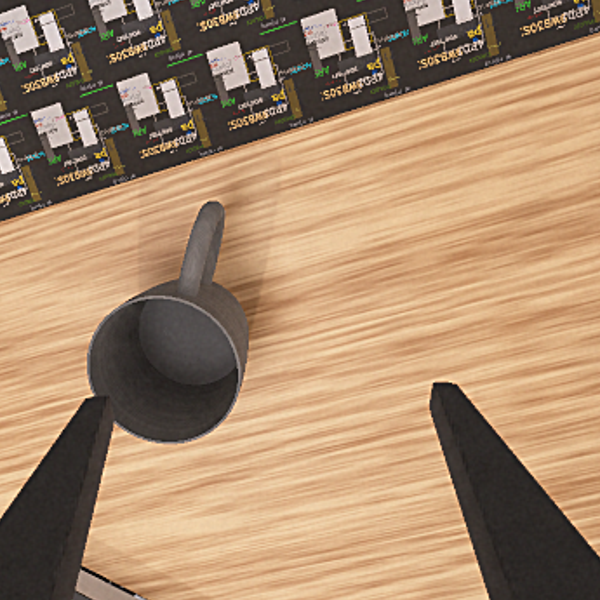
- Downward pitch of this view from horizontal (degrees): 76
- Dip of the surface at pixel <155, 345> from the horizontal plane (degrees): 0
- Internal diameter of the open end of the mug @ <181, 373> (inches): 3
